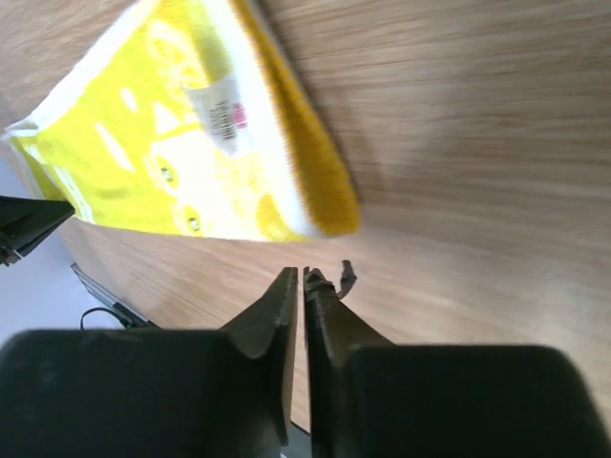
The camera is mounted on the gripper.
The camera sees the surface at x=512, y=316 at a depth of 131 millimeters.
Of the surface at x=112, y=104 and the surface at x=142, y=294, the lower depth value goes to the surface at x=112, y=104.
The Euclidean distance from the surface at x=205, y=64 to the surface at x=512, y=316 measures 149 millimeters.
